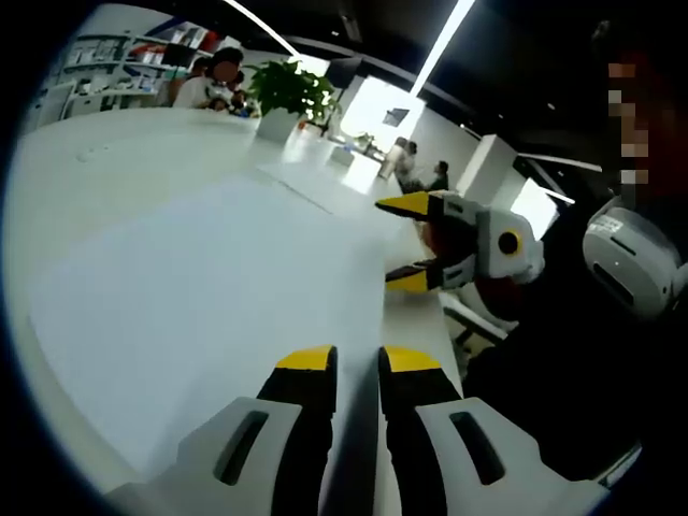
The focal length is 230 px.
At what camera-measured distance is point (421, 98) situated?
4740 mm

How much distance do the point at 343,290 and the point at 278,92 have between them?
0.75 metres

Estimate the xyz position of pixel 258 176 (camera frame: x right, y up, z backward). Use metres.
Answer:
(-0.167, 0.129, -0.353)

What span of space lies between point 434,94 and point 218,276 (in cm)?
616.8

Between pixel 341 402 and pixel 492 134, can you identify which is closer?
pixel 341 402

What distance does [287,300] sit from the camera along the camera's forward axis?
15.2 centimetres

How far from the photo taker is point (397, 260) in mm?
325

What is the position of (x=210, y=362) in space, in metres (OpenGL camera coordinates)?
(-0.077, -0.059, -0.092)

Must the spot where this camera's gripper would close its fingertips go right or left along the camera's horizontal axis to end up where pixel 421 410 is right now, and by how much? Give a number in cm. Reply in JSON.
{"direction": "right", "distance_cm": 2.3}

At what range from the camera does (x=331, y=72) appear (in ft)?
5.92

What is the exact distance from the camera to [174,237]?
141mm

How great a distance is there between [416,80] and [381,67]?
89.4 centimetres

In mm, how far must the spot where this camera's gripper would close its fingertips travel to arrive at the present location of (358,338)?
26

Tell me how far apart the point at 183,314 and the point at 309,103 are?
82.2 centimetres

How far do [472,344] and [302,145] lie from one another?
1636mm

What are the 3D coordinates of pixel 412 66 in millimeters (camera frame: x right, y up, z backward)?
(1204, 3917, -3506)

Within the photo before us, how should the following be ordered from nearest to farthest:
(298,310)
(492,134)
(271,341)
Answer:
1. (271,341)
2. (298,310)
3. (492,134)

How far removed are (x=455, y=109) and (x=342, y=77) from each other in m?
4.50

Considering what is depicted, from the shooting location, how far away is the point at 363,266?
23.7 centimetres

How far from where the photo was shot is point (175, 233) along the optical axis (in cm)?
14.5

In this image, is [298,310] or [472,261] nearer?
[298,310]

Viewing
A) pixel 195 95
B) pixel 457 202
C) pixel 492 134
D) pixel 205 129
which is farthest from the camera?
pixel 492 134

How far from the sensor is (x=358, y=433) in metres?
0.10

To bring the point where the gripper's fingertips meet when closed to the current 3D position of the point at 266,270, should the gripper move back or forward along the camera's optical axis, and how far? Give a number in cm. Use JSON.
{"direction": "forward", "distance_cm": 4.2}

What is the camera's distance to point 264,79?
1.837ft

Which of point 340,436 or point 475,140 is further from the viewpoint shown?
point 475,140

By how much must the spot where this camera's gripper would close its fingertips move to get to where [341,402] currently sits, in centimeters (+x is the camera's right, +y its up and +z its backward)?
(-0.5, -3.2, 2.0)
